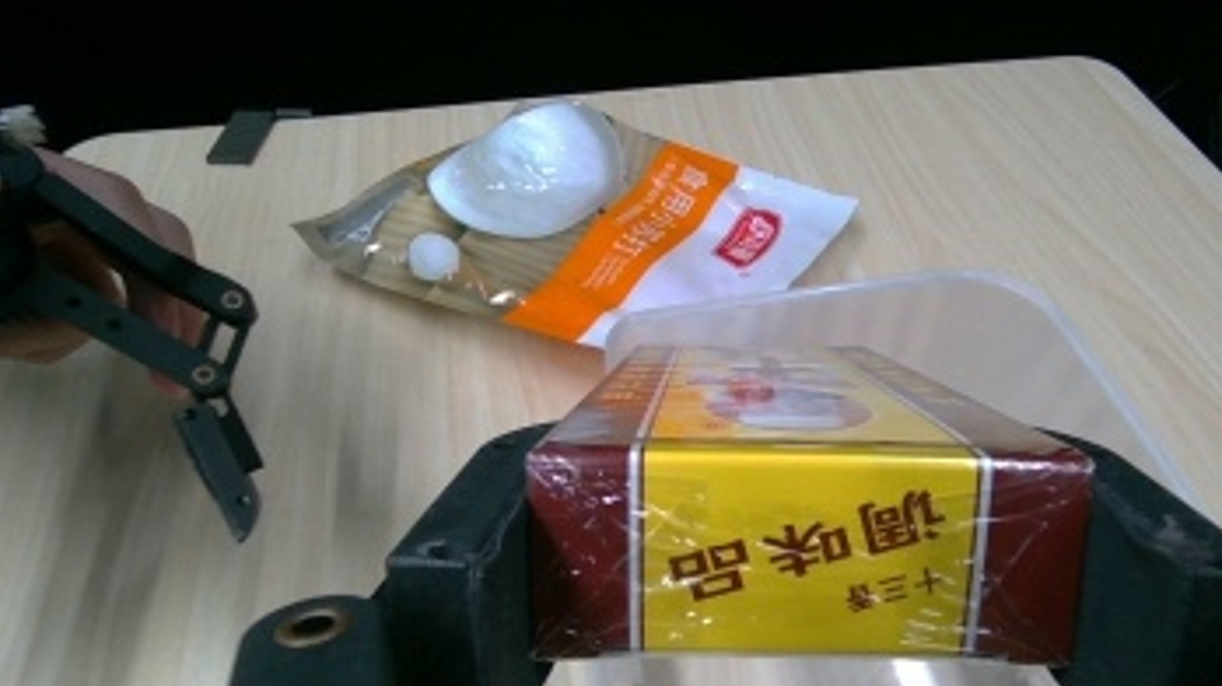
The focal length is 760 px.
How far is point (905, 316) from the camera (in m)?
0.229
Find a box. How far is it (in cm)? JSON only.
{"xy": [793, 505], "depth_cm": 7.6}
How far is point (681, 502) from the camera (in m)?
0.077
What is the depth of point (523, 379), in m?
0.310
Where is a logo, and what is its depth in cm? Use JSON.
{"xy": [754, 236], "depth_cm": 35.1}
